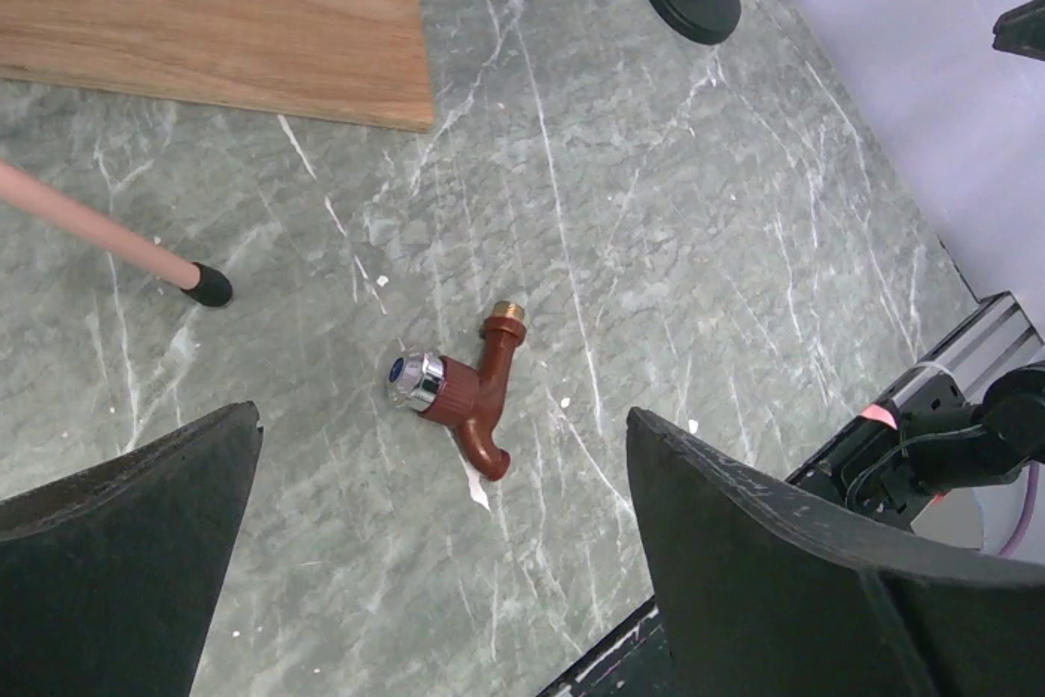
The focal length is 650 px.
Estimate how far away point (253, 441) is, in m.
0.150
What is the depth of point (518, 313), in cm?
40.4
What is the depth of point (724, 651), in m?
0.093
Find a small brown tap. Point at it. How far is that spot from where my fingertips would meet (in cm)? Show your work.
Where the fingertips would meet: pixel (437, 419), depth ~ 14.9 cm
Small brown tap: pixel (450, 392), depth ~ 35.5 cm
Ahead = object depth - fingertip depth = 35.5 - 14.9 = 20.6 cm
Right of the fingertips ~ -0.2 cm
Down from the fingertips ~ 0.9 cm
Total distance = sqrt(ahead**2 + right**2 + down**2) = sqrt(20.6**2 + (-0.2)**2 + 0.9**2) = 20.6 cm
